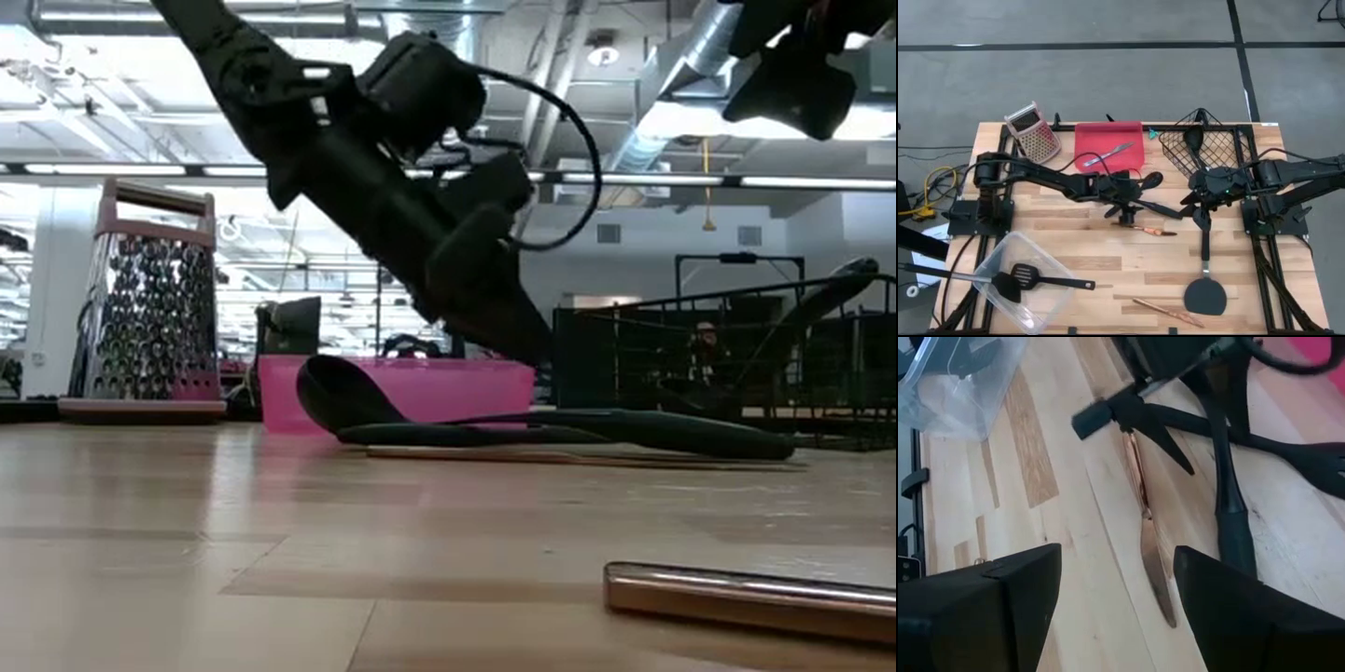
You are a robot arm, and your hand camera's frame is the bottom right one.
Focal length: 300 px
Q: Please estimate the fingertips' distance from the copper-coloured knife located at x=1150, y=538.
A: 21.7 cm
